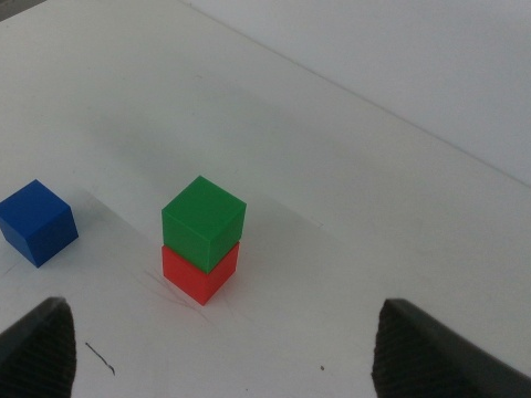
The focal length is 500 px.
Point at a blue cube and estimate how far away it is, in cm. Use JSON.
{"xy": [32, 215], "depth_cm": 45.6}
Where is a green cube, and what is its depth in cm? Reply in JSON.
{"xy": [205, 213], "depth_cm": 40.0}
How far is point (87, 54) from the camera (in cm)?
69.2
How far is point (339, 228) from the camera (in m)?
0.532
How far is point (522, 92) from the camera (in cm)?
52.0
